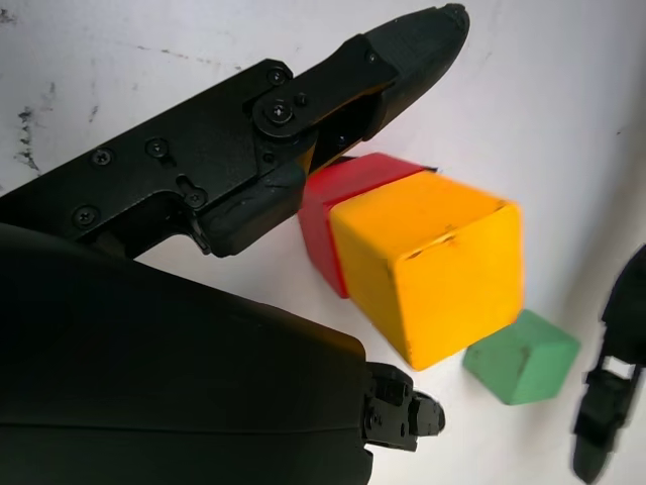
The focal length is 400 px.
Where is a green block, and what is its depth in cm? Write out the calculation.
Pixel: (523, 363)
Opposite edges: (496, 395), (546, 320)
Size in the image = √((546 - 496)² + (395 - 320)²) = 90 px
Actual size ≈ 6.2 cm
Depth = focal length × actual size / size in the image = 400 × 6.2 / 90 = 27.6 cm
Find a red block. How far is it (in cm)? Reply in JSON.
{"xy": [339, 182], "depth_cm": 17.6}
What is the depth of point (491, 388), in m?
0.273
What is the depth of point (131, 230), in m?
0.077
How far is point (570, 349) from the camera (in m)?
0.265
